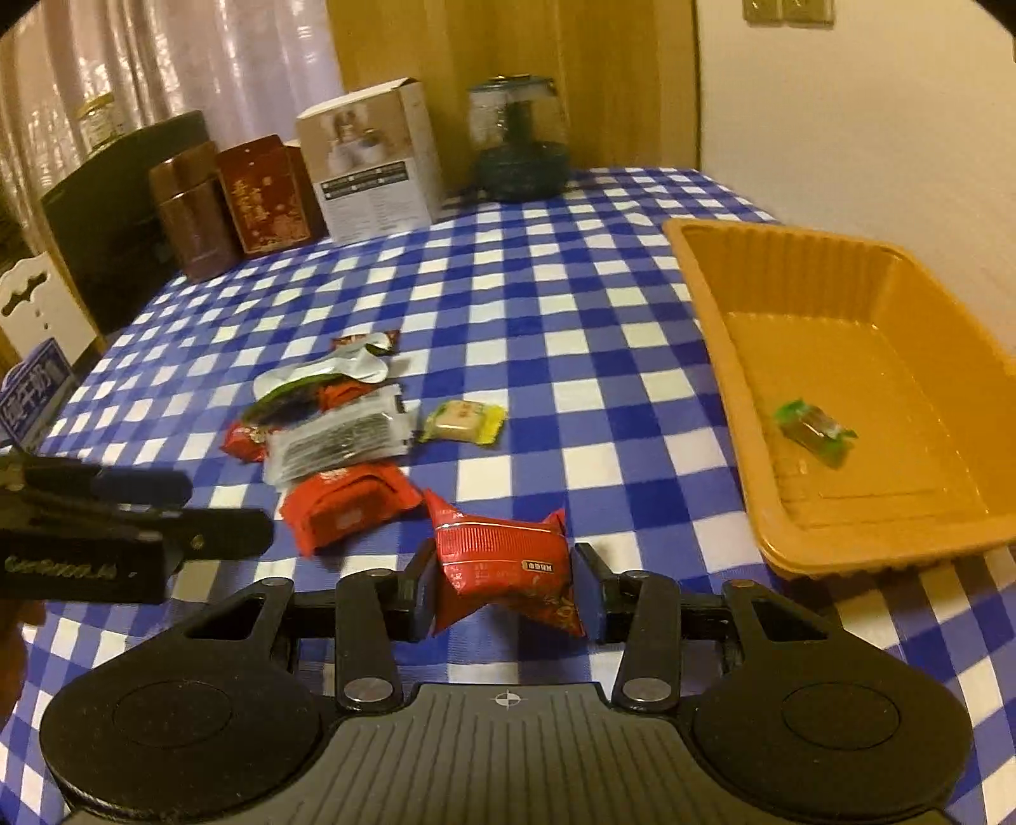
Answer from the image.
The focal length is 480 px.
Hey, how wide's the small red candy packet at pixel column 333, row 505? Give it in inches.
I'd say 1.3 inches.

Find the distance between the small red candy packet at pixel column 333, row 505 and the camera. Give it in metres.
0.213 metres from the camera.

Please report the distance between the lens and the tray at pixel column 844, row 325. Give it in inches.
Estimated at 11.6 inches.

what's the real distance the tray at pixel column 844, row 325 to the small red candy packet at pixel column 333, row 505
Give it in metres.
That's roughly 0.375 metres.

